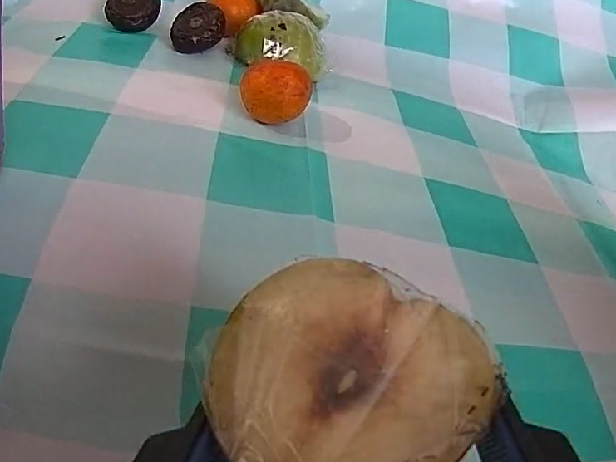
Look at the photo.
Operator: I'm about to grab the orange @ x=274, y=90. How wide is it? (Unit: m) Round it. Tell me briefly.
Robot: Close to 0.04m.
Operator: Between the plastic-wrapped half pomelo @ x=348, y=390 and the orange @ x=274, y=90, which is nearer the lens? Tell me briefly.
Robot: The plastic-wrapped half pomelo, it seems.
